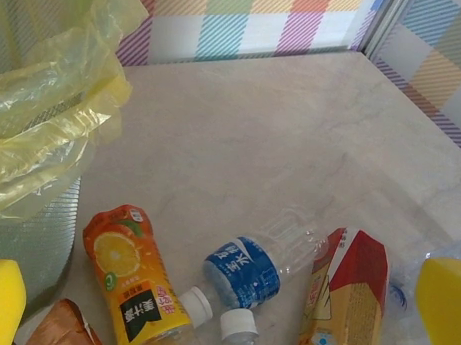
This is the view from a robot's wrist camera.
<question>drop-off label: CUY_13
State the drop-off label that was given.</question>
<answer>The drop-off label is CUY_13.</answer>
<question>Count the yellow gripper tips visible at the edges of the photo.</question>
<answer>There are two yellow gripper tips.</answer>
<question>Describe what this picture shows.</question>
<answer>Plastic bottles and packaging lie on a pale surface beside a bin with a yellow plastic liner, with a colourful checked pattern behind them.</answer>
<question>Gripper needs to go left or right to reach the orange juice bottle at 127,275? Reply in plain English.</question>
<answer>From what I can see, left.</answer>
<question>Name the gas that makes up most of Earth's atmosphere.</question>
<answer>Nitrogen makes up most of Earth's atmosphere.</answer>
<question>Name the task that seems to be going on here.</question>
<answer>Sorting or clearing away rubbish</answer>
